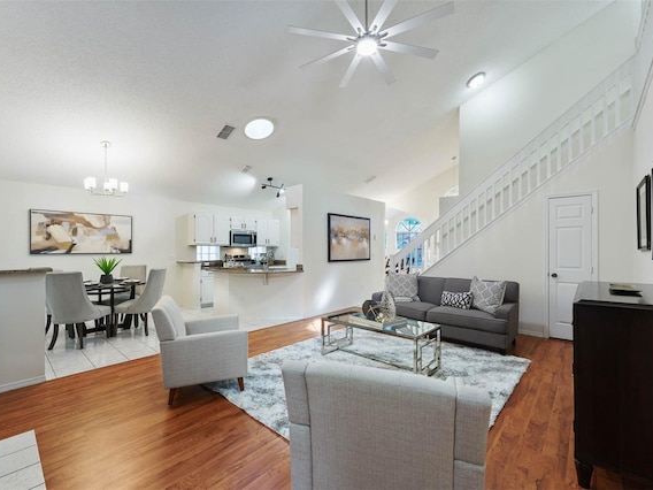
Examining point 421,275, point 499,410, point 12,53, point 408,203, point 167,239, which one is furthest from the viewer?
point 408,203

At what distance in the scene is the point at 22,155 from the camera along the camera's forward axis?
4412 mm

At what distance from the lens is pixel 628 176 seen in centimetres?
395

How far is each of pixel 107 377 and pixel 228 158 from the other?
3.87 meters

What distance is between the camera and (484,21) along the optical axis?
4.14 meters

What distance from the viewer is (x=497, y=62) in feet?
16.8

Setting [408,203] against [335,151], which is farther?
[408,203]

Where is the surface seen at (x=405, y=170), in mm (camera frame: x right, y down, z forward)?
(1944, -1842, 7712)

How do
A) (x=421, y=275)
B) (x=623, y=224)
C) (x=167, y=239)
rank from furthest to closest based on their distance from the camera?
(x=167, y=239)
(x=421, y=275)
(x=623, y=224)

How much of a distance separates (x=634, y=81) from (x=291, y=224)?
522cm

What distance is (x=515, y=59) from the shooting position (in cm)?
518

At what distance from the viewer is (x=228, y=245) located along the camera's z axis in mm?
7485

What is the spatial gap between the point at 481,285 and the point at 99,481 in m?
4.31

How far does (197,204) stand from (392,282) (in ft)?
16.1

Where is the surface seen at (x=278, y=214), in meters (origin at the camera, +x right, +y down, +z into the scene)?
(-1.36, -0.86, 8.72)

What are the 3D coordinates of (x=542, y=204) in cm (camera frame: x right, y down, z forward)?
(309, -59, 450)

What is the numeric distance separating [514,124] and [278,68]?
4.21m

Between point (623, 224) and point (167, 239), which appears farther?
point (167, 239)

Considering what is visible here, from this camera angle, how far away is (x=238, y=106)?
4374 millimetres

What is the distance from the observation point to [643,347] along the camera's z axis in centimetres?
159

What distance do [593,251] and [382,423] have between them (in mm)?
4539

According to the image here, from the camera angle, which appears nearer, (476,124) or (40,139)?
(40,139)

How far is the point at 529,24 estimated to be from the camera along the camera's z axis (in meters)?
4.49
